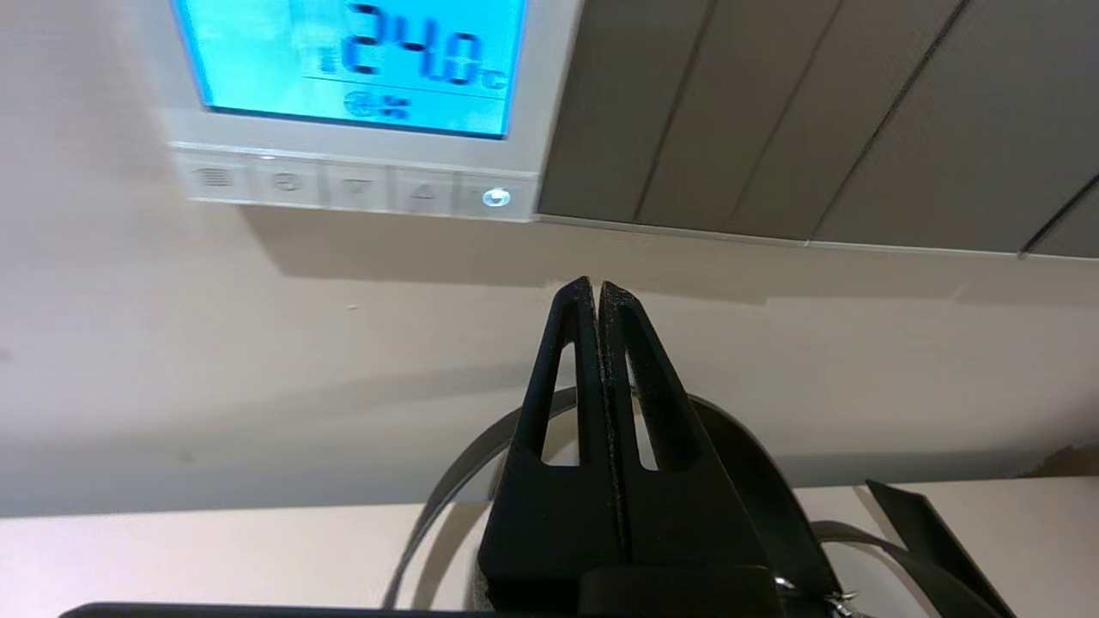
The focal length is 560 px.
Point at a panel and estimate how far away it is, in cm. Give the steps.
Position in the image: (549, 87)
Edges: (160, 111), (556, 111)
Apparent size = 556 - 160 = 396 px
Real size ≈ 8.4 cm
Depth = focal length * real size / apparent size = 560 * 8.4 / 396 = 11.9 cm
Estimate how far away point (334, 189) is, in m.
0.136
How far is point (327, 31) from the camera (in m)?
0.109
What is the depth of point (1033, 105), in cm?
14.4
